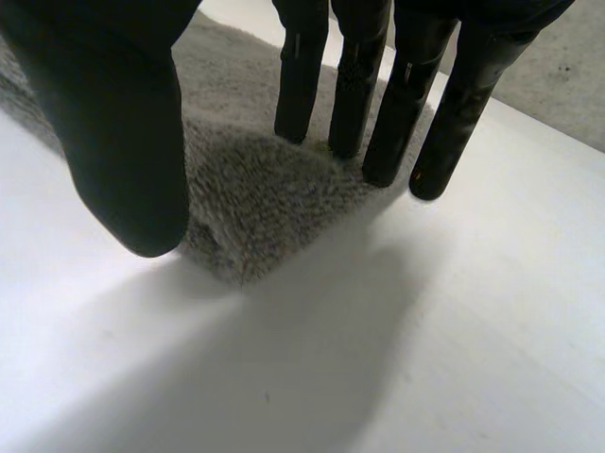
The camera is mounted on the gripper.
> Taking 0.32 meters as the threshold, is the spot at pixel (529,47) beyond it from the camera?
yes
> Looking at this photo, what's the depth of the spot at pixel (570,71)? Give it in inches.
21.2 inches or so.
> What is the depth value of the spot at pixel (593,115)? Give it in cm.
Roughly 53.7 centimeters.
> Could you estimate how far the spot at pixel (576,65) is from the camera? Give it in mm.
It's roughly 532 millimeters from the lens.
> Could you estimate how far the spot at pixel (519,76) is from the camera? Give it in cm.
The depth is 57.8 centimeters.
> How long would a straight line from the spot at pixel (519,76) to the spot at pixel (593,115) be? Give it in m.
About 0.118 meters, straight-line.
